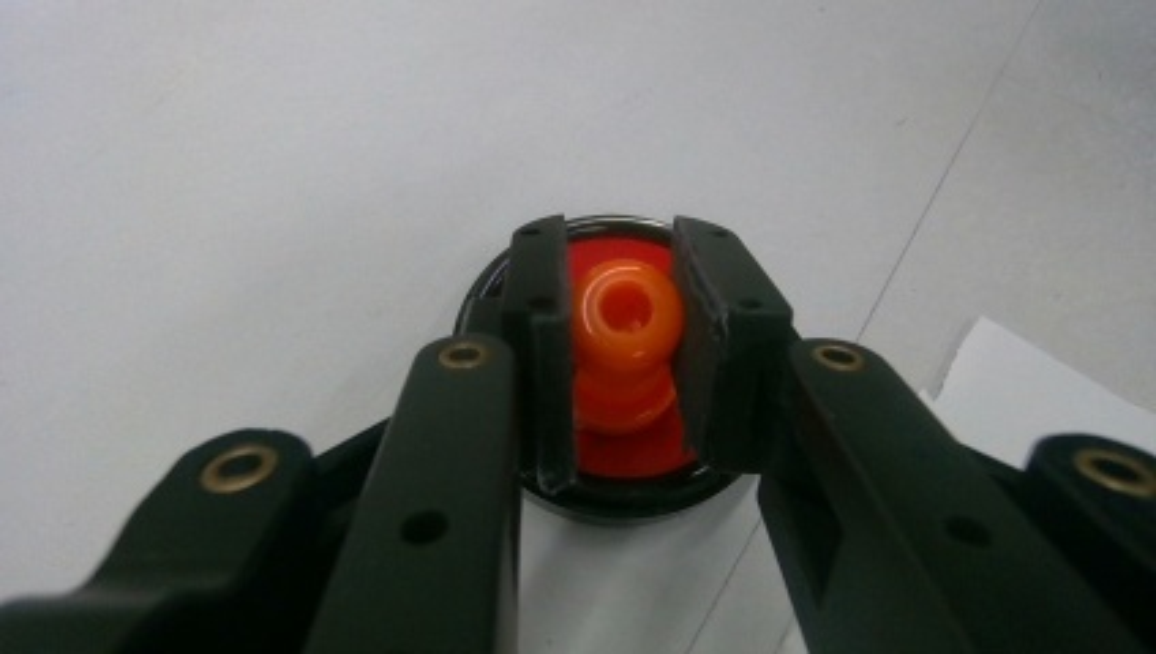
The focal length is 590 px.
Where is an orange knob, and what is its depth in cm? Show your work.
Position in the image: (628, 306)
Endpoints: (628, 260), (628, 431)
Apparent size = 431 − 260 = 171 px
True size ≈ 3.0 cm
Depth = focal length × true size ÷ apparent size = 590 × 3.0 ÷ 171 = 10.4 cm
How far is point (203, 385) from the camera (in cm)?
12.7
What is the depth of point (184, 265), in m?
0.141
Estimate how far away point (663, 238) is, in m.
0.129
